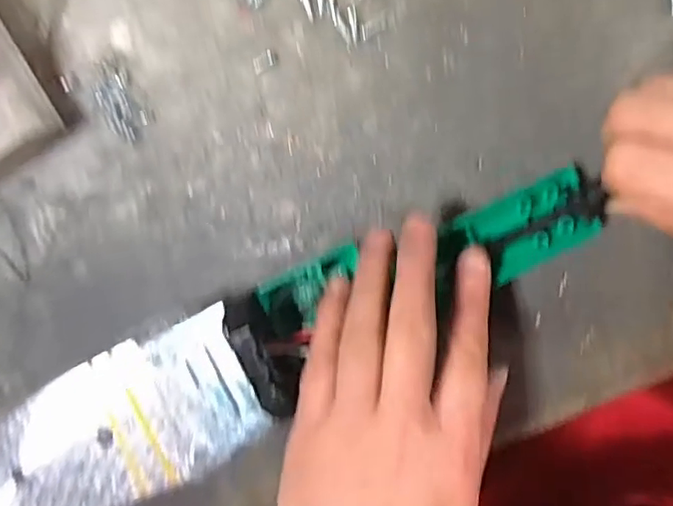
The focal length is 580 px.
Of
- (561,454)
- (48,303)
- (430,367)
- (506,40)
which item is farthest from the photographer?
(561,454)

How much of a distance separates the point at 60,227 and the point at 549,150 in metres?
0.246

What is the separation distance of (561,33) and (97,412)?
27.4 centimetres

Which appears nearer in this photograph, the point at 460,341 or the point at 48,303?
the point at 460,341

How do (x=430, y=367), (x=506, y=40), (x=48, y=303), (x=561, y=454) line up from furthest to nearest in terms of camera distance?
(x=561, y=454) > (x=48, y=303) > (x=506, y=40) > (x=430, y=367)

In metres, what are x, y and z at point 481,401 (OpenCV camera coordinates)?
(0.058, 0.056, 0.236)

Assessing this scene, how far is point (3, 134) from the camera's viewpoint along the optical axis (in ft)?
0.918

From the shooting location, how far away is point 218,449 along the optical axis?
0.272m

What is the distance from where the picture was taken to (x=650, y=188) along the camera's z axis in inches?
7.62

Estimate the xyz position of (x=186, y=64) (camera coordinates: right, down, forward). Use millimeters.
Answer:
(-73, -94, 287)

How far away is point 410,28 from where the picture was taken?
0.851 feet

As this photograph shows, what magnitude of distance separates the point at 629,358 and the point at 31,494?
285mm

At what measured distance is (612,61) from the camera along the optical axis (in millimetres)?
247

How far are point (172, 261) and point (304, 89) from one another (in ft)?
0.357

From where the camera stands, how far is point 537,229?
10.14 inches

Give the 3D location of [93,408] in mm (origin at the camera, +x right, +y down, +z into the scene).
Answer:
(-108, 67, 293)

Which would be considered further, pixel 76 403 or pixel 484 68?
pixel 76 403

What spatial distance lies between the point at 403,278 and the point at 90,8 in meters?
0.207

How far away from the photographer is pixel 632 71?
0.804 feet

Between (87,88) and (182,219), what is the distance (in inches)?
3.17

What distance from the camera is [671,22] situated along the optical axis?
237 millimetres

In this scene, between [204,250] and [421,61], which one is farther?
[204,250]

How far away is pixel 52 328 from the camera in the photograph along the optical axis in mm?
325
